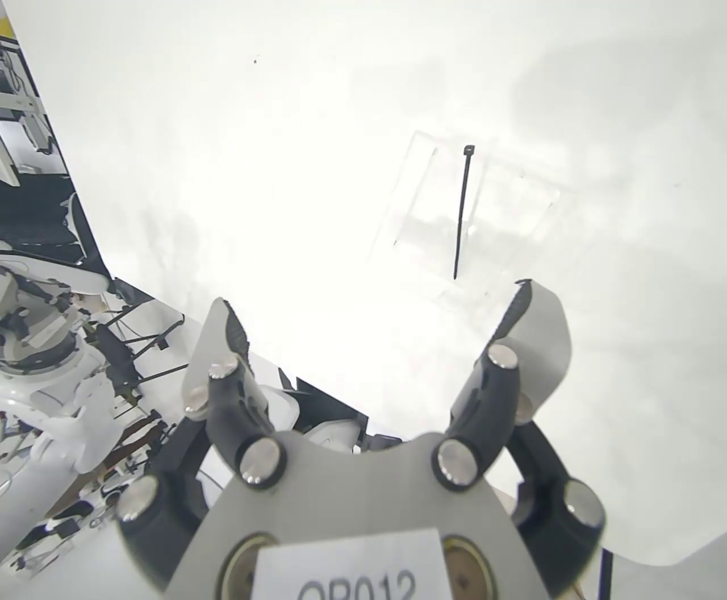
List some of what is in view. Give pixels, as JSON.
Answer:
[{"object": "loose zip tie", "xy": [460, 214]}, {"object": "clear sheet", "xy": [523, 205]}]

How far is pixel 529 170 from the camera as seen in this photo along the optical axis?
163mm

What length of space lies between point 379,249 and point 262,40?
0.201 meters

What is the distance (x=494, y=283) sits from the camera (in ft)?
0.644

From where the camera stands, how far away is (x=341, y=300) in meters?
0.277

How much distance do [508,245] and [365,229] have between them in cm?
11.6

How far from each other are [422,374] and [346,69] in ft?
0.888

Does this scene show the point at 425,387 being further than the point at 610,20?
Yes

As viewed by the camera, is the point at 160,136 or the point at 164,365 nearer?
the point at 160,136

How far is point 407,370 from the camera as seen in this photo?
0.266 metres

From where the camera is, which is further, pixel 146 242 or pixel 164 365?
pixel 164 365

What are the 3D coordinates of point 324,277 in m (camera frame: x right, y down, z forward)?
(-0.047, -0.008, 0.278)

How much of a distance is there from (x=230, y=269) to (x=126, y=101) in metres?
0.254

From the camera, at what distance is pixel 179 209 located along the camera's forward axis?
0.366 metres

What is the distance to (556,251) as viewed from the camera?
0.170 metres

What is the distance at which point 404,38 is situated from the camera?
0.168 m

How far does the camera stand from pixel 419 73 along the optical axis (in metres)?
0.172

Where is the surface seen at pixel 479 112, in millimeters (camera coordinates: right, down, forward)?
(71, -110, 164)
